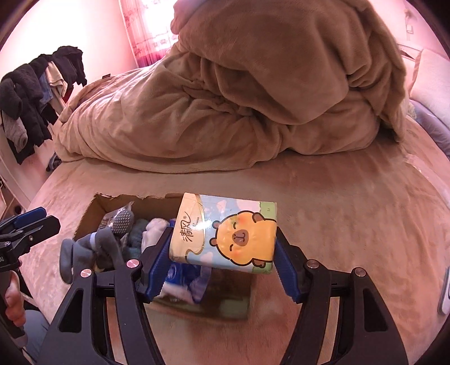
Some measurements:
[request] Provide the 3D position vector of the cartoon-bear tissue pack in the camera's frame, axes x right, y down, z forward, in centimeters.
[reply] (-0.2, 2.8, 9.9)
